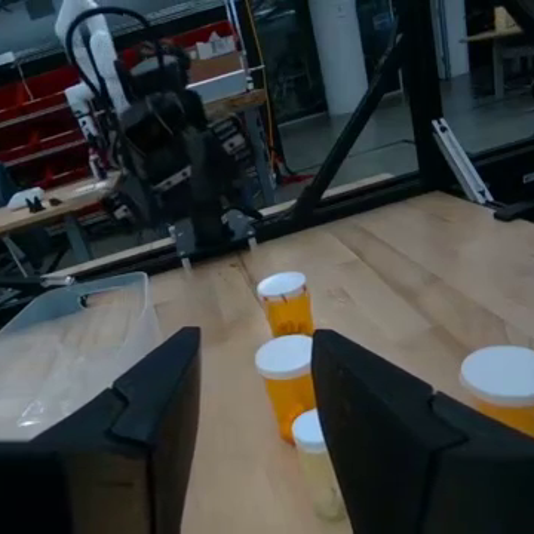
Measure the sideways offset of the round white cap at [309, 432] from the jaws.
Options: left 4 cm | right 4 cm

right 4 cm

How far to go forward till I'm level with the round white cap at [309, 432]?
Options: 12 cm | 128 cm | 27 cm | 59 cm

12 cm

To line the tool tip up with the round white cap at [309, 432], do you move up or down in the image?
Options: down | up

down

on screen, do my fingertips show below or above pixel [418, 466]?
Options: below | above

above

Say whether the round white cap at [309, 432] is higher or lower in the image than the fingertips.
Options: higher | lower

lower

